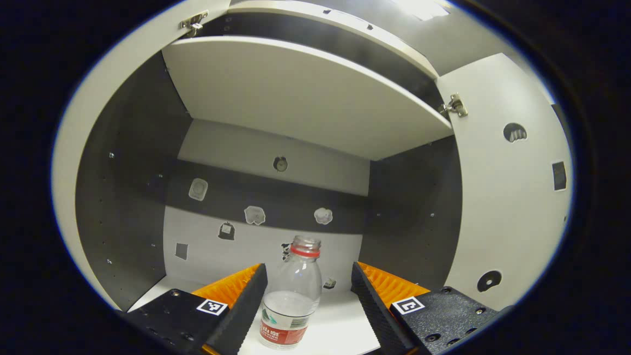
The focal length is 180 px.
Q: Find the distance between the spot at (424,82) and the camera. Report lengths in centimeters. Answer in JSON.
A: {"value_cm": 28.8}
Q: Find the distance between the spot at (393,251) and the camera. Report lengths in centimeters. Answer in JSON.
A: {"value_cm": 32.3}
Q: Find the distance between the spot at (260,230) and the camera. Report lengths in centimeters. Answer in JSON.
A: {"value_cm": 36.2}
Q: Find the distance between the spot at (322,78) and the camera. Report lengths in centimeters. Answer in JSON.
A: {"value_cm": 20.3}
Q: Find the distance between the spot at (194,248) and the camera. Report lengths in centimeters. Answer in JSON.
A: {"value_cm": 29.5}
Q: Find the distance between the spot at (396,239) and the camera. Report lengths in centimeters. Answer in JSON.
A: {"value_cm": 32.7}
